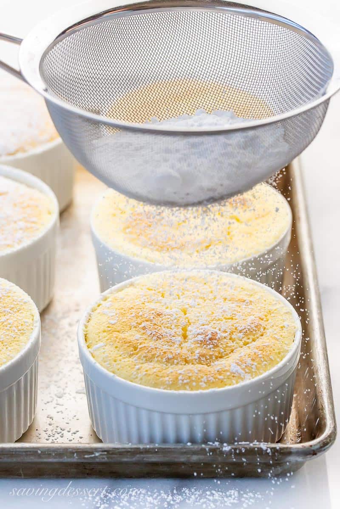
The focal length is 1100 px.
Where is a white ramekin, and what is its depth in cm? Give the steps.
Pixel: (189, 407)
Edge pixels: (89, 401), (290, 401)
Size in the image = 290 - 89 = 201 px
Physical size: about 8.5 cm
Distance = focal length * physical size / size in the image = 1100 * 8.5 / 201 = 46.5 cm
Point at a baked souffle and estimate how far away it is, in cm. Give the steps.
Pixel: (189, 330)
Edge pixels: (84, 333), (296, 328)
Size in the image = sqrt((296 - 84)^2 + (333 - 328)^2) = 212 px
Physical size: about 9.4 cm
Distance = focal length * physical size / size in the image = 1100 * 9.4 / 212 = 48.8 cm
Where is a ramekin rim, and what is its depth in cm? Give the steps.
Pixel: (211, 391)
Edge pixels: (78, 340), (300, 345)
Size in the image = sqrt((300 - 78)^2 + (345 - 340)^2) = 222 px
Physical size: about 9.4 cm
Distance = focal length * physical size / size in the image = 1100 * 9.4 / 222 = 46.6 cm
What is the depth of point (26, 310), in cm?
50.5
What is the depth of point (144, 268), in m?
0.55
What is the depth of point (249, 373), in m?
0.46
